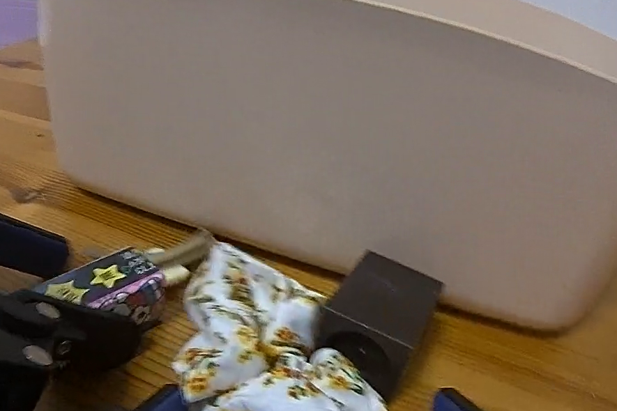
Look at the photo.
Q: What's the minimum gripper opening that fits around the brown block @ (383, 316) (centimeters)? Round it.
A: Approximately 3 cm.
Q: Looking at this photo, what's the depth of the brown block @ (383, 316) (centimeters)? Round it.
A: Approximately 17 cm.
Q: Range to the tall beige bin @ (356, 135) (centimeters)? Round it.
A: Approximately 17 cm.
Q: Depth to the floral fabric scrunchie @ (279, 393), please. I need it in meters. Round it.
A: Approximately 0.15 m.
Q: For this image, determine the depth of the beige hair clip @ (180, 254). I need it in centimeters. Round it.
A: Approximately 21 cm.
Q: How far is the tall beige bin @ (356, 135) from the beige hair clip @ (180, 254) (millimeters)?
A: Approximately 89 mm.
